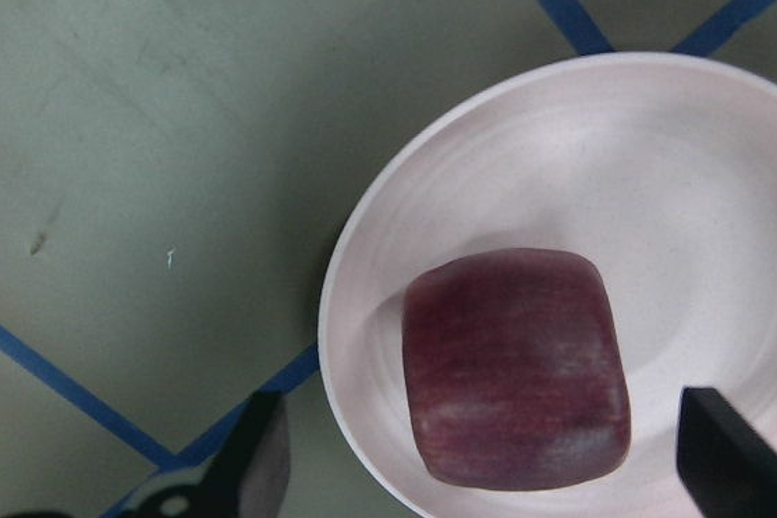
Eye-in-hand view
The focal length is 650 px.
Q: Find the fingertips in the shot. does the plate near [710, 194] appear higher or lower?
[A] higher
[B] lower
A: A
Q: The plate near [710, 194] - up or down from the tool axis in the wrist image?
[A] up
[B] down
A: A
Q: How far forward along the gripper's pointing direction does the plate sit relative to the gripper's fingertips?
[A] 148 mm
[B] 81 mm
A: B
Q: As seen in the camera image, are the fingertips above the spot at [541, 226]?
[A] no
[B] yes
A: A
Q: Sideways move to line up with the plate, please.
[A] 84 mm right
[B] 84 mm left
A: A
